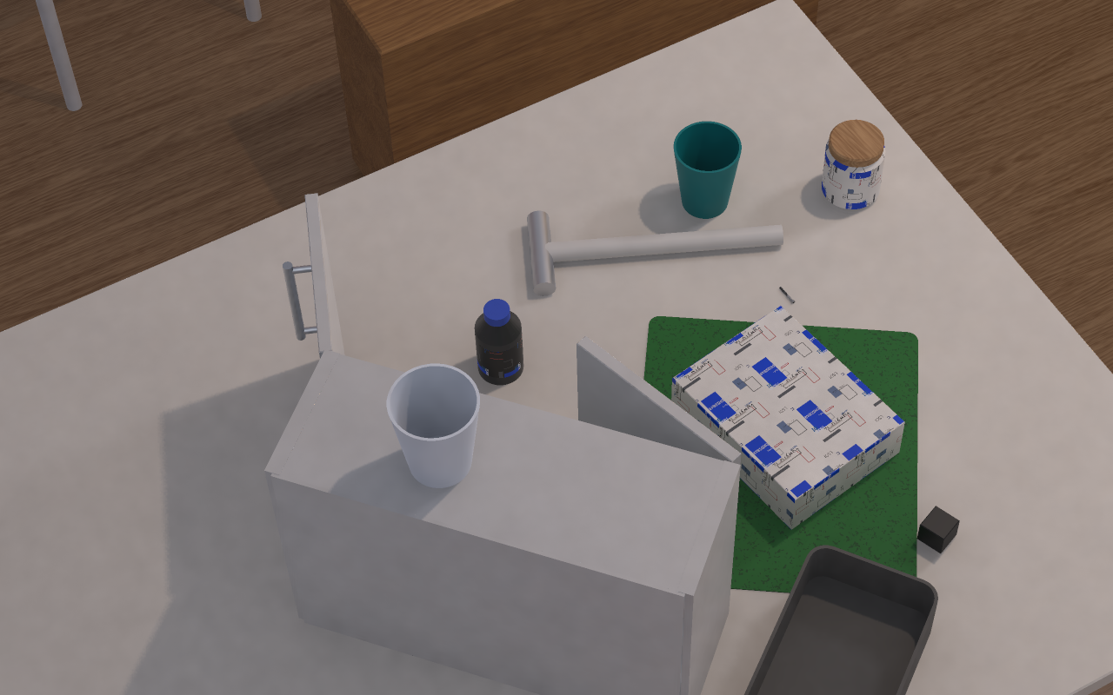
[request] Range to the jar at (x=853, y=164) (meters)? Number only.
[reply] 2.74
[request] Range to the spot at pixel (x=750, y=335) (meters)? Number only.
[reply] 2.62
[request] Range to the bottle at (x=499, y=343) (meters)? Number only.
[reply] 2.60
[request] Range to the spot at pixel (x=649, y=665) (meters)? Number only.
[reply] 2.29
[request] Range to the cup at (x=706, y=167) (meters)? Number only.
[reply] 2.81
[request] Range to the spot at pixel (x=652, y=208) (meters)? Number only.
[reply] 2.82
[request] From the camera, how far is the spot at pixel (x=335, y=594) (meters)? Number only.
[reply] 2.41
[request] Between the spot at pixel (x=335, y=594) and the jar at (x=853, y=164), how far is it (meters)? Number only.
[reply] 0.83
